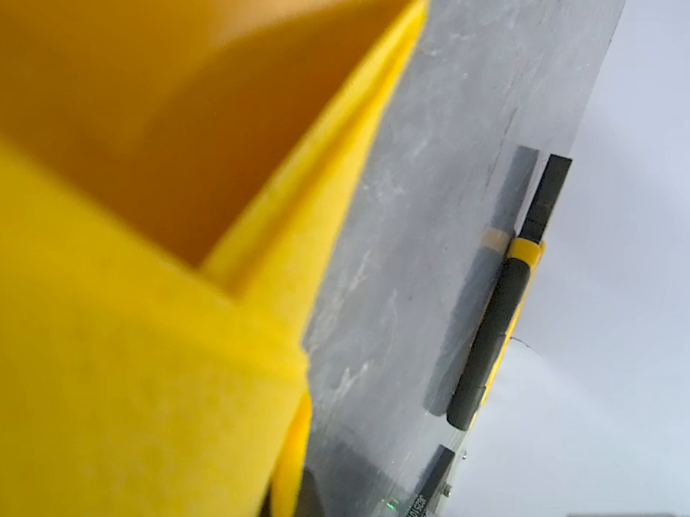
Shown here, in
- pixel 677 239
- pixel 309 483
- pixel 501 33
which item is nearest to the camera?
pixel 309 483

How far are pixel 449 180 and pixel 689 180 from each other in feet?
1.57

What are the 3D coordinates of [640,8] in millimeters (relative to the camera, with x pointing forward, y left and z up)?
(499, -272, 222)

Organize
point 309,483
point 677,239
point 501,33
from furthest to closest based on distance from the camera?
point 677,239, point 501,33, point 309,483

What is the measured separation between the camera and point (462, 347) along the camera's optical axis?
30.6 centimetres

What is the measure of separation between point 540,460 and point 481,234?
1.732 feet

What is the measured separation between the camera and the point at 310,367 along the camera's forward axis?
0.342 ft

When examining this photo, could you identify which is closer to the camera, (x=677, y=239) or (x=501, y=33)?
(x=501, y=33)

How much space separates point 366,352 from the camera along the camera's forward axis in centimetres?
13.7

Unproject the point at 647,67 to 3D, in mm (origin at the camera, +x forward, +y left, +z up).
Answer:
(511, -282, 173)

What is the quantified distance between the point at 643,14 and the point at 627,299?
0.27 metres

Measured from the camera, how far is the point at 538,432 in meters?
0.66

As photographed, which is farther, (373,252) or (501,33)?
(501,33)

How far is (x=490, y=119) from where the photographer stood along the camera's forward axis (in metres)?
0.17

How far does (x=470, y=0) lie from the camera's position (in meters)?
0.11

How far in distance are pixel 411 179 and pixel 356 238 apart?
0.083 feet

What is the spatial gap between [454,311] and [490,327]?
0.352 feet

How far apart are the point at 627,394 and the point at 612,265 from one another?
140 mm

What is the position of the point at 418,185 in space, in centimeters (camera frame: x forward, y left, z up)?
(12.4, -1.7, 1.7)

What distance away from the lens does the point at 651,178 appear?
534mm

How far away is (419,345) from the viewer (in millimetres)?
196

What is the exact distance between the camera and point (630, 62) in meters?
0.51
